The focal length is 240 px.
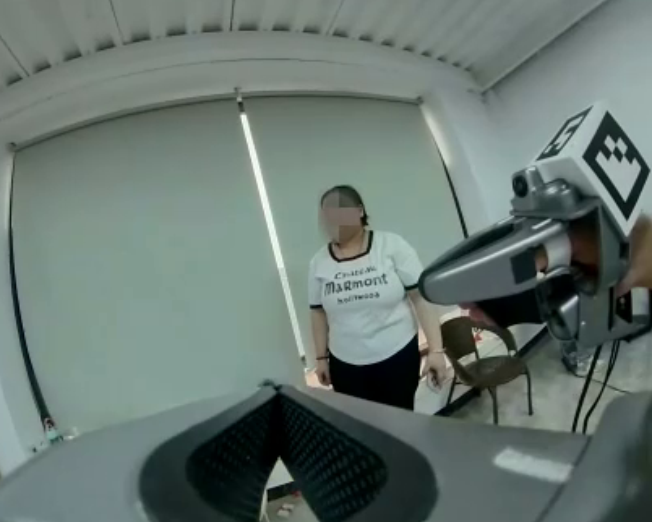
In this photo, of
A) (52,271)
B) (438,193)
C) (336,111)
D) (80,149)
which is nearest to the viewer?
(52,271)

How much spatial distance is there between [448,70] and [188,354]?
11.024 ft

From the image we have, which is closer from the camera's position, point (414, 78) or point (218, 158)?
point (218, 158)

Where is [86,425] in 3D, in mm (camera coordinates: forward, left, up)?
(852, 1391, -1024)

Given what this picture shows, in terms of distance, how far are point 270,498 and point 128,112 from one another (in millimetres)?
2658

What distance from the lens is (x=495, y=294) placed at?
0.158 m

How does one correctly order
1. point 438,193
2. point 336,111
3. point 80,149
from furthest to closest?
point 438,193, point 336,111, point 80,149

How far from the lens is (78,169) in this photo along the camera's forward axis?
103.2cm

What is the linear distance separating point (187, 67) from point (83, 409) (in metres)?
2.329

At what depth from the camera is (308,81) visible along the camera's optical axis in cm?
170.9

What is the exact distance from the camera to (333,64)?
167.5 cm

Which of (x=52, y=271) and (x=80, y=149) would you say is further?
(x=80, y=149)

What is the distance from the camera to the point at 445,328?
62.72 inches

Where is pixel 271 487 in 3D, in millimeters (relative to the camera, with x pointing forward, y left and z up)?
(1072, 243, -1305)

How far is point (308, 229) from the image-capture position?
1591 millimetres

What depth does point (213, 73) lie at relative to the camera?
4.383ft

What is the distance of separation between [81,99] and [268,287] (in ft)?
5.954

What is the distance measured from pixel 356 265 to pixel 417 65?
7.216 feet

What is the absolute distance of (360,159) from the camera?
1.851 m

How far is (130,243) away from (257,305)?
85.2 cm

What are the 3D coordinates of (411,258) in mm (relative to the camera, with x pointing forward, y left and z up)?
(990, -341, 11)

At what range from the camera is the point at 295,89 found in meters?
1.691

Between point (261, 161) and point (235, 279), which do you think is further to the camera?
point (261, 161)
